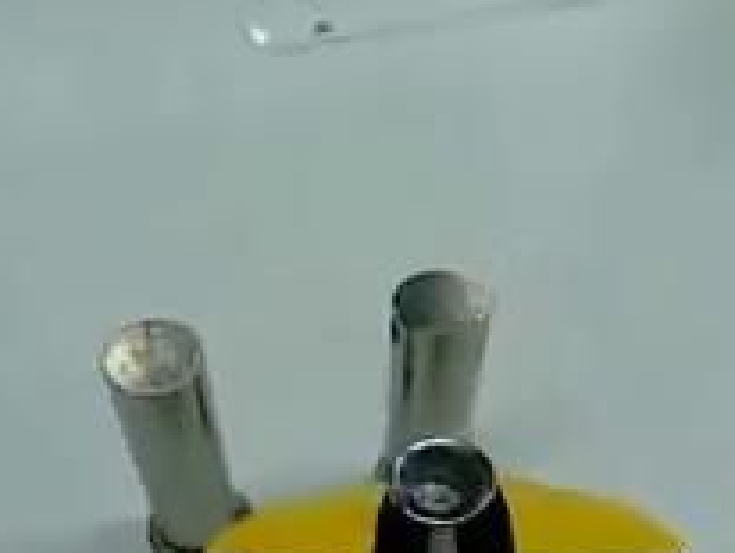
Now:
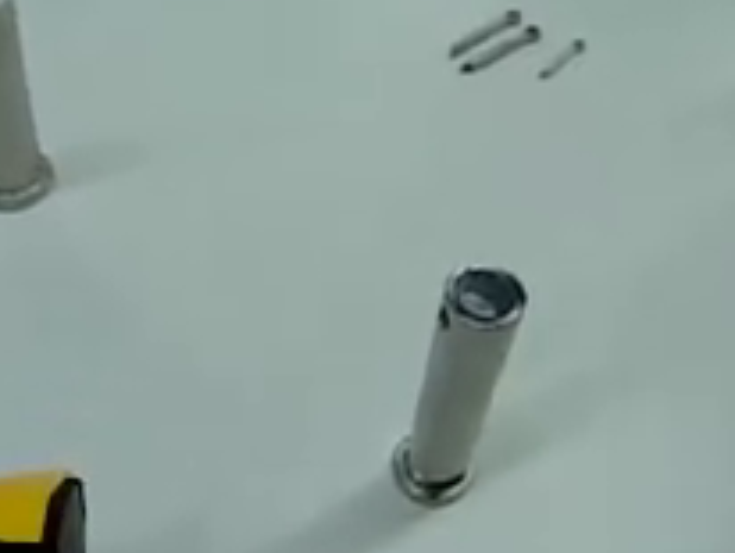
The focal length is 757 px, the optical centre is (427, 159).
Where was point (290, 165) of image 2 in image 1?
[720, 435]
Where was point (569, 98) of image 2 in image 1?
out of view
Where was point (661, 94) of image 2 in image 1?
out of view
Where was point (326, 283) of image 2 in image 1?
out of view
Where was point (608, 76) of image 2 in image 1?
out of view
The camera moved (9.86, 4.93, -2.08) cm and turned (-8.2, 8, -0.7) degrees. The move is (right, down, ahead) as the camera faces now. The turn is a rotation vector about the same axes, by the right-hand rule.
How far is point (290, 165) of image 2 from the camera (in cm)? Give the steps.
Same point in image 1: (720, 435)
Lens distortion: too large to triangulate
Estimated depth ≈ 23.7 cm
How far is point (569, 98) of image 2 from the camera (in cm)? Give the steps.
Same point in image 1: out of view, so can't triangulate
Estimated depth ≈ 29.6 cm
